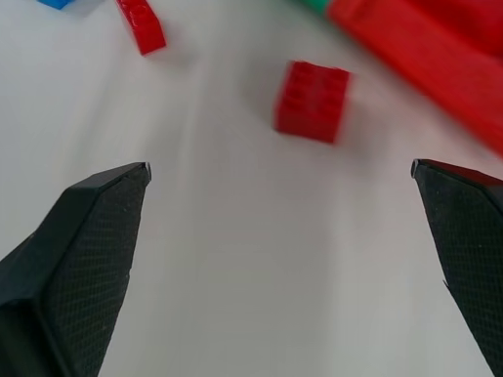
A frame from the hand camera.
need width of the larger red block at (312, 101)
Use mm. About 32mm, judging by the image.
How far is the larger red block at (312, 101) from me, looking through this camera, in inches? Looks like 7.3in.
